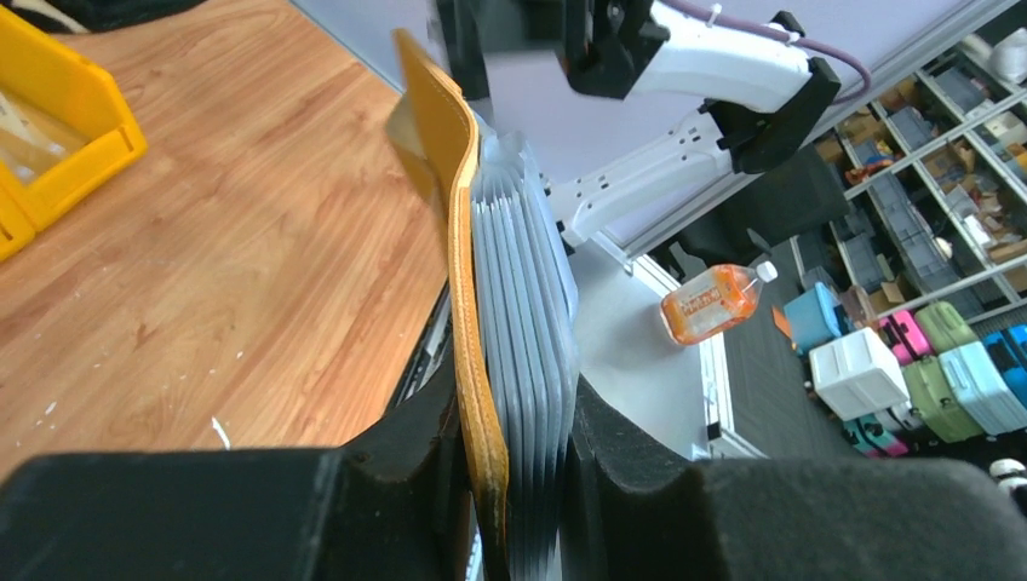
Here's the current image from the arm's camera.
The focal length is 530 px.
(1) Suppose a toss meant for the orange bottle near column 711, row 303 hit the tan leather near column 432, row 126 instead. Did it go wide to the right or left of the target, as seen by the camera?
Solution: Left.
(2) Between the tan leather and the orange bottle near column 711, row 303, which has the larger pixel column number, counting from the image's left edge: the tan leather or the orange bottle near column 711, row 303?
Solution: The orange bottle.
